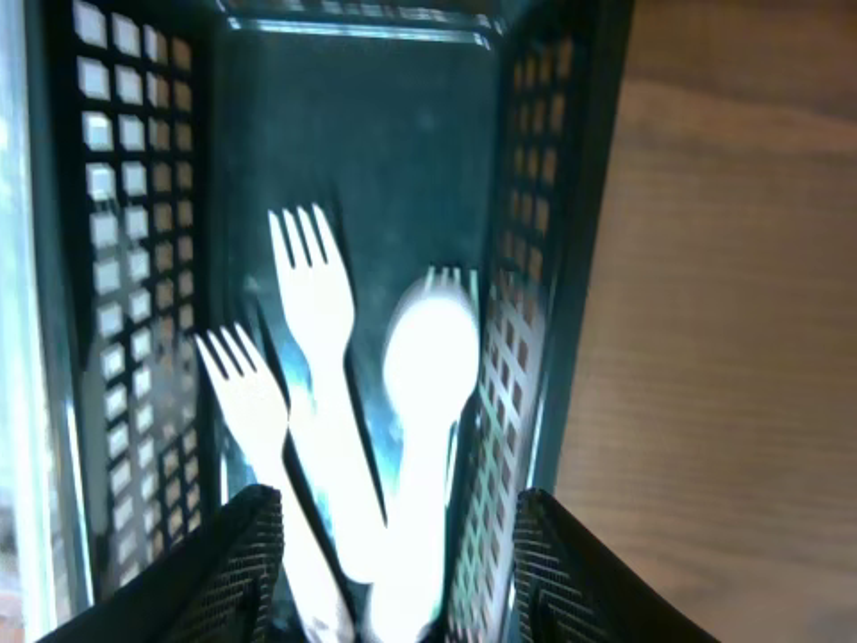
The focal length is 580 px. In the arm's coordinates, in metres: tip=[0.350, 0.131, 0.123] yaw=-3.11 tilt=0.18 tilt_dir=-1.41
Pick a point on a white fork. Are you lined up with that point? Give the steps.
White fork: at (311, 274)
Going straight down, the gripper lands at: (404, 334)
Error right in the picture ≈ -0.035 m
Error up in the picture ≈ 0.020 m
Picture right, in the arm's axes = (cos(yaw), sin(yaw)) = (cos(-3.11), sin(-3.11)) = (-1.000, -0.032)
Picture up, in the arm's axes = (-sin(yaw), cos(yaw)) = (0.032, -1.000)
Move = error right × picture right + error up × picture up = -0.035 × (-1.000, -0.032) + 0.020 × (0.032, -1.000) = (0.036, -0.019) m
New position = tip + move = (0.350, 0.131) + (0.036, -0.019) = (0.386, 0.112) m
Distance to move = √(0.036² + (-0.019)²) = 0.041 m
Lined up (within 0.02 m)? 0.041 ≥ 0.02, so no
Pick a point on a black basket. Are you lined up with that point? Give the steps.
Black basket: at (409, 113)
Going straight down, the gripper lands at: (404, 334)
Error right in the picture ≈ 0.001 m
Error up in the picture ≈ 0.077 m
Picture right, in the arm's axes = (cos(yaw), sin(yaw)) = (cos(-3.11), sin(-3.11)) = (-1.000, -0.032)
Picture up, in the arm's axes = (-sin(yaw), cos(yaw)) = (0.032, -1.000)
Move = error right × picture right + error up × picture up = 0.001 × (-1.000, -0.032) + 0.077 × (0.032, -1.000) = (0.001, -0.077) m
New position = tip + move = (0.350, 0.131) + (0.001, -0.077) = (0.351, 0.054) m
Distance to move = √(0.001² + (-0.077)²) = 0.077 m
Lined up (within 0.02 m)? 0.077 ≥ 0.02, so no
